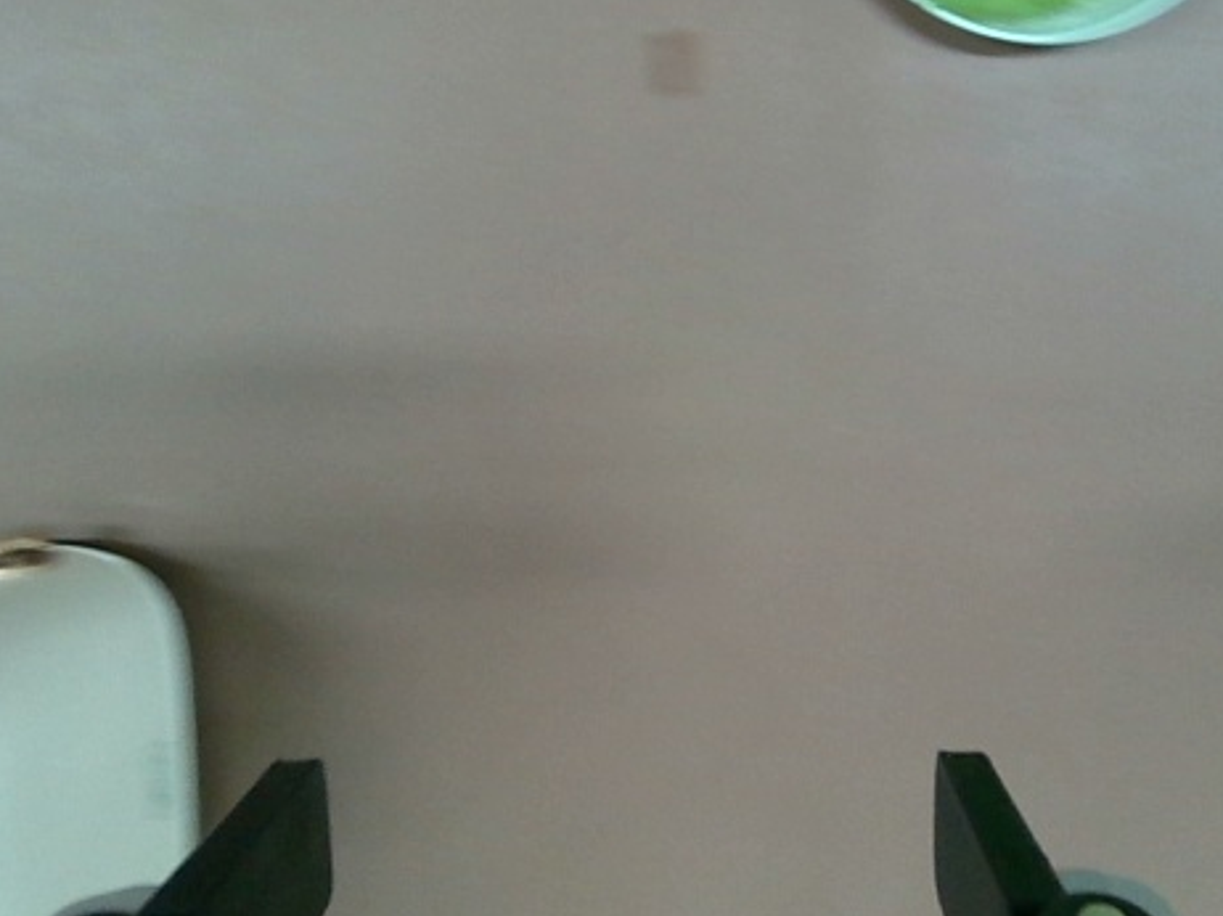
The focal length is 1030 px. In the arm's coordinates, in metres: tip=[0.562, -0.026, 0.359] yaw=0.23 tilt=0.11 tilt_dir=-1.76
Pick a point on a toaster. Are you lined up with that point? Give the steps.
Toaster: at (6, 763)
Spot straight below the gripper: (713, 375)
Gap right in the picture ≈ -0.293 m
Gap up in the picture ≈ -0.138 m
Picture right, in the arm's axes = (cos(yaw), sin(yaw)) = (cos(0.23), sin(0.23)) = (0.974, 0.228)
Picture up, in the arm's axes = (-sin(yaw), cos(yaw)) = (-0.228, 0.974)
Move = gap right × picture right + gap up × picture up = -0.293 × (0.974, 0.228) + (-0.138) × (-0.228, 0.974) = (-0.254, -0.201) m
Target = tip + move = (0.562, -0.026) + (-0.254, -0.201) = (0.308, -0.227) m
Length of the move = √((-0.254)² + (-0.201)²) = 0.324 m
Lined up (within 0.02 m)? 0.324 ≥ 0.02, so no
